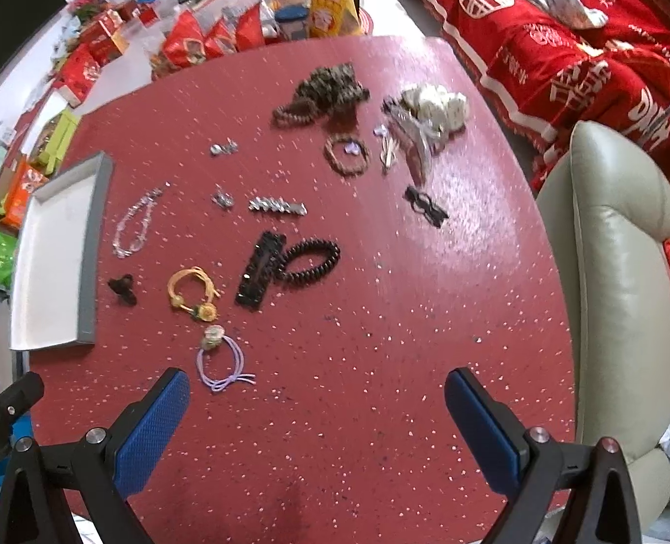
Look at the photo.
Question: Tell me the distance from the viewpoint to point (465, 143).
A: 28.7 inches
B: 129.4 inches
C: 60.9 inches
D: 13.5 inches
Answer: D

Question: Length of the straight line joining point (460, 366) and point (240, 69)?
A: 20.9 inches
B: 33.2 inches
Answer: A

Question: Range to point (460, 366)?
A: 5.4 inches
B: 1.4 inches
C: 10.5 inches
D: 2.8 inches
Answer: C

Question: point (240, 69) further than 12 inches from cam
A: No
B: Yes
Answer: B

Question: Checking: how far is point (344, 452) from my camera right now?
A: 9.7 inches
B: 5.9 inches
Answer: A

